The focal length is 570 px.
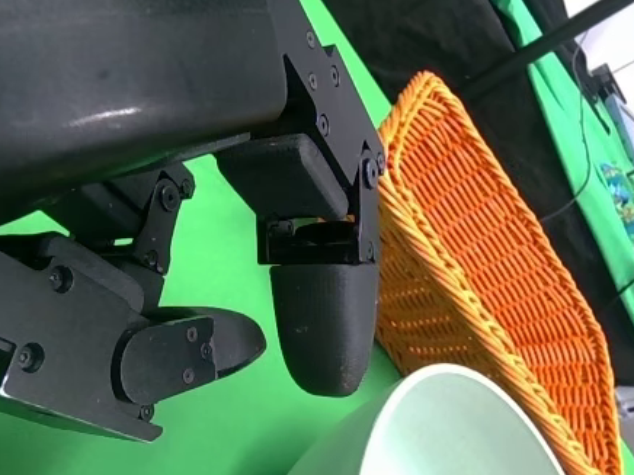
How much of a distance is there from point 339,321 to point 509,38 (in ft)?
2.489

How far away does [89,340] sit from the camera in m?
0.090

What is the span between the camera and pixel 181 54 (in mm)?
71

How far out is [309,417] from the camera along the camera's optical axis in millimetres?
293

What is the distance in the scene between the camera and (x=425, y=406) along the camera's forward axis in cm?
26.0

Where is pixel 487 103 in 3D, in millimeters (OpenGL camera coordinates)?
(236, 184, -808)

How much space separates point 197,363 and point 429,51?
75.8 centimetres

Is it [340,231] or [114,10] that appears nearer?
[114,10]

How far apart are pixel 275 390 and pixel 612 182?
829 millimetres

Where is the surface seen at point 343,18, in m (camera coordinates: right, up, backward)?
(0.036, 0.300, -0.801)

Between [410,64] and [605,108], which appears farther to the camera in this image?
[605,108]

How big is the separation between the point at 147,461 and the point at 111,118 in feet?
0.614

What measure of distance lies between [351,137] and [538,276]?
0.386 meters

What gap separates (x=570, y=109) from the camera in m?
0.865

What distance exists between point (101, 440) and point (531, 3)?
3.230 ft

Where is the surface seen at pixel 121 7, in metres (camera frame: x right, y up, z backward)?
(-0.022, 0.025, -0.064)

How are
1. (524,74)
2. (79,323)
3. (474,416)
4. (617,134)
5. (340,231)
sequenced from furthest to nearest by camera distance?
(617,134), (524,74), (474,416), (340,231), (79,323)

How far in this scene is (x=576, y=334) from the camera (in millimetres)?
471

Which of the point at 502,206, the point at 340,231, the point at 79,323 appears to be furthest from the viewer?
the point at 502,206

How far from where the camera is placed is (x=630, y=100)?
1.623 metres

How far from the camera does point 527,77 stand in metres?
0.776

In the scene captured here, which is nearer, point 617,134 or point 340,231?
point 340,231

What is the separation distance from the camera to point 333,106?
11.9 centimetres
